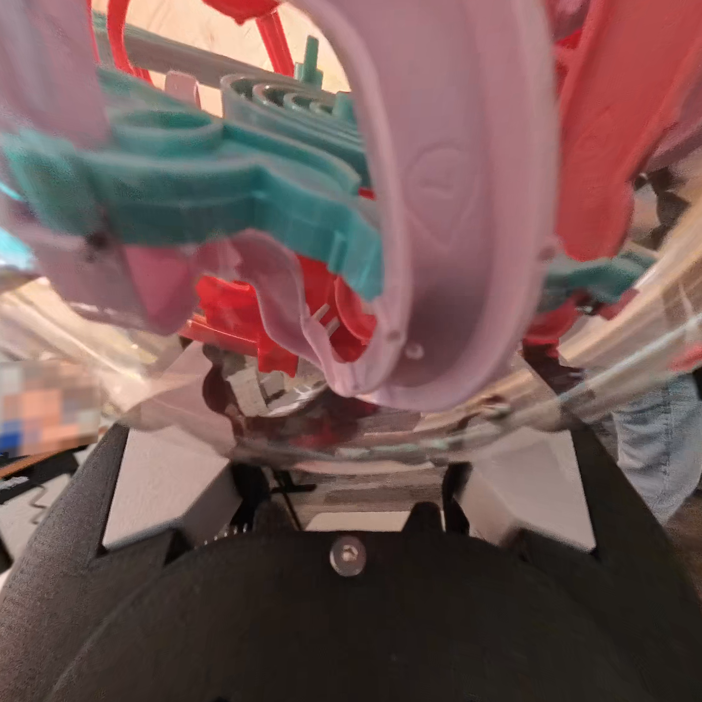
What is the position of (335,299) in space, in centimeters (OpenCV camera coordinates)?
(-0.4, -1.2, 7.1)

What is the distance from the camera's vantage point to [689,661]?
4.2 centimetres

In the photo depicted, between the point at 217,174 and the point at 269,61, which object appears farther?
the point at 269,61

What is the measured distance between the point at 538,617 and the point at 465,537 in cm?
1.3

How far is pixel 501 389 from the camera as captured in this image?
5.6 centimetres

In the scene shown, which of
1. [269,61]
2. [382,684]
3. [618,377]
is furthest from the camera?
[269,61]

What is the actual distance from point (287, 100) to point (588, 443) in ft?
0.372

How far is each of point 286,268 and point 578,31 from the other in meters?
0.056

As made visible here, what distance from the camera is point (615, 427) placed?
22.4 cm

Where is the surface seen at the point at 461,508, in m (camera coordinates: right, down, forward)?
(0.028, 0.040, 0.074)

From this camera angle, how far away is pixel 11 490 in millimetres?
1199

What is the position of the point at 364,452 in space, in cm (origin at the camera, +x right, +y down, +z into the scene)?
(0.3, 2.2, 6.4)

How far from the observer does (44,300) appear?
0.047m

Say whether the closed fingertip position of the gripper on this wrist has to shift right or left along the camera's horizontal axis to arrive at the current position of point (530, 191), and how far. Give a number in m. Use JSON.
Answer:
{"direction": "right", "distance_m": 0.024}

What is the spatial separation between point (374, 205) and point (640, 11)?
0.044 metres

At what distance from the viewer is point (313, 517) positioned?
691 millimetres

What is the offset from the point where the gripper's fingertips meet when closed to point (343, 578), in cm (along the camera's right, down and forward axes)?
(-0.1, 5.2, -10.5)

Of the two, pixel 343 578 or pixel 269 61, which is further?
pixel 269 61

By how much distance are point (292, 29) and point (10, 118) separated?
203 mm

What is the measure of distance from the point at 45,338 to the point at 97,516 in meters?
0.036

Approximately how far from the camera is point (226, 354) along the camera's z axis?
2.96 inches

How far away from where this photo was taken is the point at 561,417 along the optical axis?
0.216 feet

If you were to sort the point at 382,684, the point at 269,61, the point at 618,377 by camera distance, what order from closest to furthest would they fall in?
the point at 382,684
the point at 618,377
the point at 269,61

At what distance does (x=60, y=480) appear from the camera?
6.708 ft

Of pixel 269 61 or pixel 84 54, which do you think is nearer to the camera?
pixel 84 54

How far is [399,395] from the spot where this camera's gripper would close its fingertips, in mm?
99

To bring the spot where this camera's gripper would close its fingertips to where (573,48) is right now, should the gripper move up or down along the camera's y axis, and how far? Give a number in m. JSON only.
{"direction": "up", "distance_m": 0.029}
